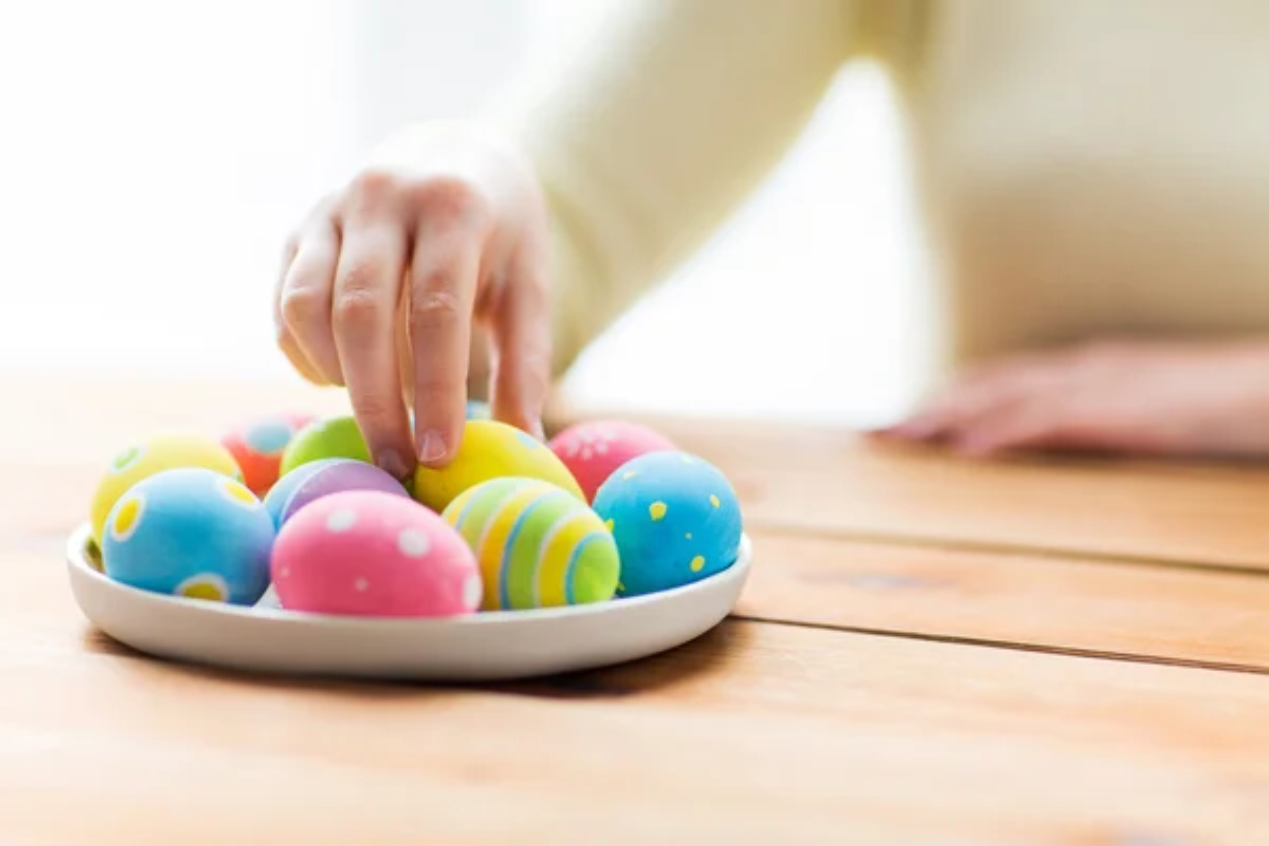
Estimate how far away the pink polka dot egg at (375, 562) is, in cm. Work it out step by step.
Endpoints: (270, 557), (477, 563)
Physical span: about 7.9 cm
Span in pixels = sqrt((477 - 270)^2 + (563 - 557)^2) = 207 px
Focal length: about 1490 px
Distance = focal length * physical span / span in pixels = 1490 * 7.9 / 207 = 56.9 cm
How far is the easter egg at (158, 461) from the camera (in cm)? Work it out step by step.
Endpoints: (89, 519), (233, 456)
Physical span: about 7.4 cm
Span in pixels = sqrt((233 - 89)^2 + (519 - 456)^2) = 157 px
Distance = focal length * physical span / span in pixels = 1490 * 7.4 / 157 = 70.2 cm
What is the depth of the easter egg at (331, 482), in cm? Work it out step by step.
Endpoints: (269, 516), (401, 483)
Physical span: about 6.0 cm
Span in pixels = sqrt((401 - 269)^2 + (516 - 483)^2) = 136 px
Distance = focal length * physical span / span in pixels = 1490 * 6.0 / 136 = 65.7 cm
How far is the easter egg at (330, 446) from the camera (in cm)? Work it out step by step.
Endpoints: (280, 464), (369, 451)
Physical span: about 4.4 cm
Span in pixels = sqrt((369 - 280)^2 + (464 - 451)^2) = 90 px
Distance = focal length * physical span / span in pixels = 1490 * 4.4 / 90 = 72.8 cm
